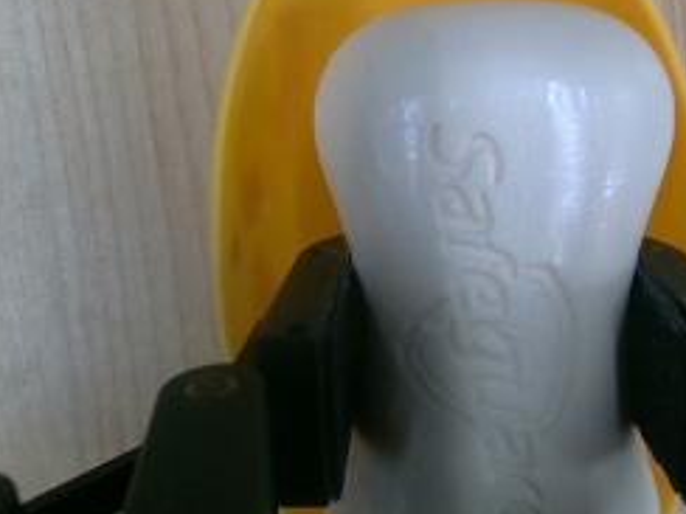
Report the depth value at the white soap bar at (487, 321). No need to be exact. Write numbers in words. Seven centimetres.
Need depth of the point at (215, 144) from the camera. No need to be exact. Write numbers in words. Fourteen centimetres.
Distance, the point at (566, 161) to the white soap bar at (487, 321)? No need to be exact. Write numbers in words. Two centimetres.
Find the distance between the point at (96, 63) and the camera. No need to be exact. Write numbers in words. Fourteen centimetres.
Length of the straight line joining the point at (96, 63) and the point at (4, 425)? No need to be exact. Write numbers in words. Nine centimetres.
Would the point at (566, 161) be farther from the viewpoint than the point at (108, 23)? Nope.
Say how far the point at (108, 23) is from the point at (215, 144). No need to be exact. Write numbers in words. Three centimetres.
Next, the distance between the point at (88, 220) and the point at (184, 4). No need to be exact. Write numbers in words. Five centimetres.
